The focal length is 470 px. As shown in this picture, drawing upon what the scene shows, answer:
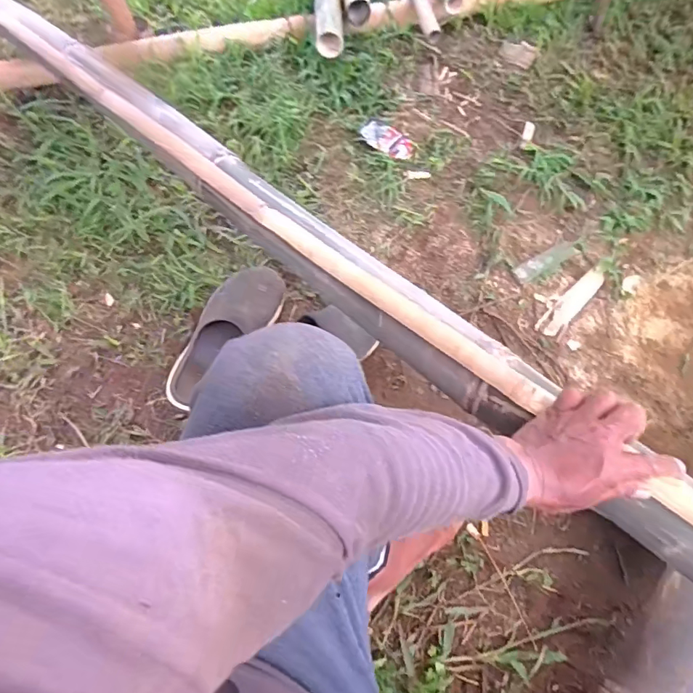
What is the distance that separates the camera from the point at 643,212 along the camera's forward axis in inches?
36.80

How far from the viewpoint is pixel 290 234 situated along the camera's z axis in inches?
24.82

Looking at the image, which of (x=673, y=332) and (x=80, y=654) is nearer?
(x=80, y=654)

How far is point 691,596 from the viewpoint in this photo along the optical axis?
1.690 ft

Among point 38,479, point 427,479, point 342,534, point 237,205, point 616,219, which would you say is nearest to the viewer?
point 38,479

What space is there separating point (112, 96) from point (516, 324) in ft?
2.70

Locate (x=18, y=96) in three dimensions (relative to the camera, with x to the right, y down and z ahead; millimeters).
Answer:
(-812, -618, 1163)

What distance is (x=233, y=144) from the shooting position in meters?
1.05

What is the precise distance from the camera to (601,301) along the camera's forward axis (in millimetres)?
863

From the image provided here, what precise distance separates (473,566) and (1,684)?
633 mm

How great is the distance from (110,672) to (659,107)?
4.497 feet

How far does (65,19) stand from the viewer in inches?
53.70

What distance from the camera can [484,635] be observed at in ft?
2.02

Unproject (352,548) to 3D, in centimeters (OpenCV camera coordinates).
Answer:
(0.3, 10.4, 24.2)

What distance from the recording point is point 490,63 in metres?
1.18

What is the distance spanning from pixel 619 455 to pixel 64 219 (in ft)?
3.56

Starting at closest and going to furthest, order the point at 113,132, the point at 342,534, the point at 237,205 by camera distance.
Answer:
1. the point at 342,534
2. the point at 237,205
3. the point at 113,132

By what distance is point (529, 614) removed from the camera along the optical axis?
629 mm

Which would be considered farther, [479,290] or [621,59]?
[621,59]

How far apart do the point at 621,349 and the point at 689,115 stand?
648mm

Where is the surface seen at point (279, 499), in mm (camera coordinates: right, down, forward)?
(-28, 64, 196)

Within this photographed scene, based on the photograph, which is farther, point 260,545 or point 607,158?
point 607,158

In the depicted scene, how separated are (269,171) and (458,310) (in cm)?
53.0
